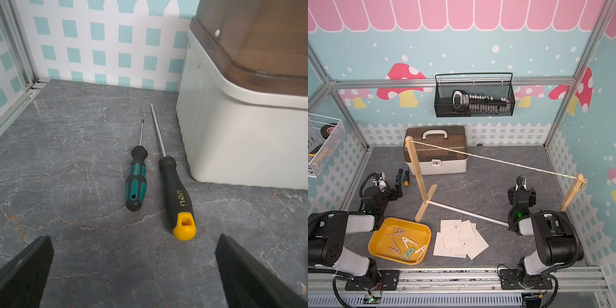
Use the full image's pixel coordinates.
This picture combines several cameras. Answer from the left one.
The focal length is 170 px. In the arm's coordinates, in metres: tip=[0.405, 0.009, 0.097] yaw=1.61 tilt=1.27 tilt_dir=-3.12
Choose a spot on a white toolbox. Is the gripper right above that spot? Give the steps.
White toolbox: at (270, 139)
Where the gripper would land: (125, 283)
Error right in the picture ≈ 0.131 m
Error up in the picture ≈ 0.091 m
Picture right, in the arm's axes = (cos(yaw), sin(yaw)) = (cos(1.61), sin(1.61)) = (-0.039, 0.999)
Picture up, in the arm's axes = (-sin(yaw), cos(yaw)) = (-0.999, -0.039)
Move = error right × picture right + error up × picture up = 0.131 × (-0.039, 0.999) + 0.091 × (-0.999, -0.039) = (-0.096, 0.127) m
New position = tip + move = (0.405, 0.009) + (-0.096, 0.127) = (0.309, 0.136) m
Length of the move = √((-0.096)² + 0.127²) = 0.159 m
Lined up (within 0.02 m)? 0.159 ≥ 0.02, so no
